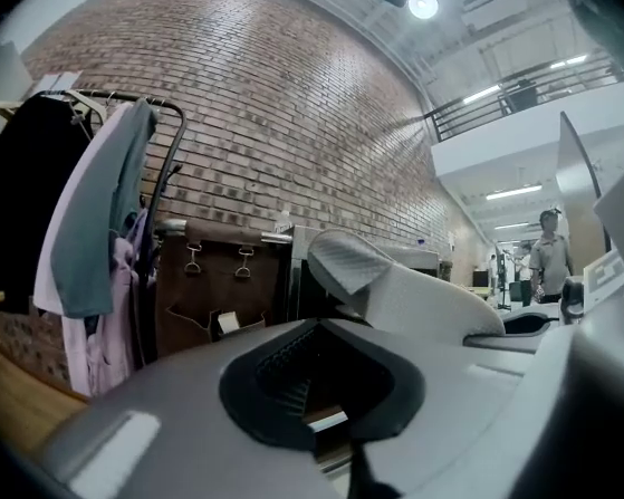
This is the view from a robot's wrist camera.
Question: What distance separates the spot at (434, 256) from the camera? Tell me briefly.
Answer: Looks like 67.8 centimetres.

Question: What's the z-distance of the spot at (325, 203) from the camera? Tell me briefly.
Answer: About 100.4 centimetres.

Question: Please report the distance between the lens and the spot at (267, 265). Tell me briefly.
Answer: 38.2 centimetres from the camera.

Question: Farther one, the spot at (449, 117) or the spot at (387, 191)? Answer in a sentence.
Answer: It would be the spot at (449, 117).

Question: How far does the spot at (439, 124) lie from the point of view of this shot? Answer in a sentence.
Answer: That's 235.7 centimetres.

Question: Let me know the depth of the spot at (163, 237). Answer in a sentence.
Answer: The depth is 29.8 centimetres.

